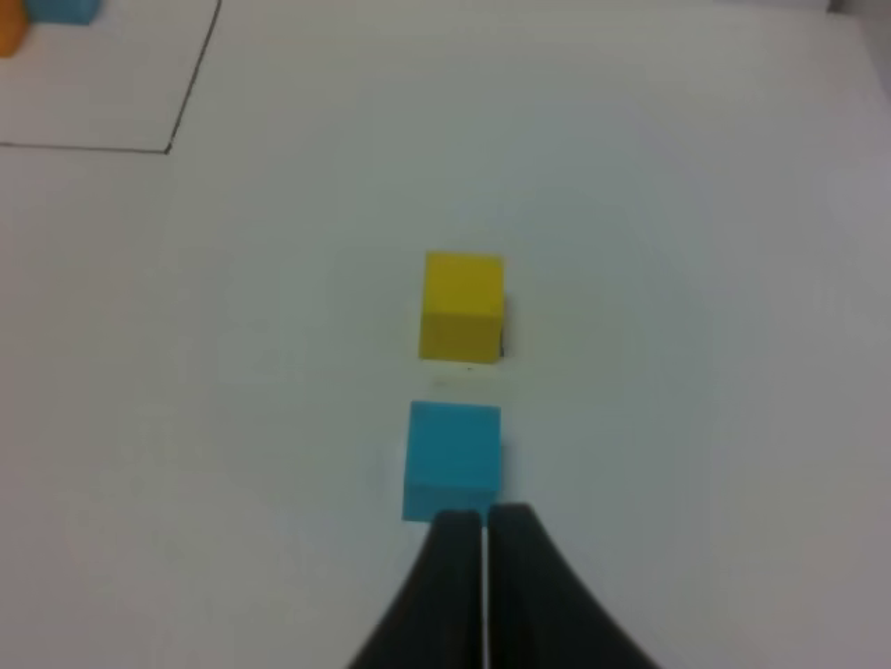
Give me the range from the camera to the yellow cube at [462, 321]. (in inches) Round it. Tell me briefly.
Answer: That's 16 inches.
Give me the range from the camera to the blue cube at [453, 463]. (in inches) Round it. Tell me briefly.
Answer: That's 14 inches.
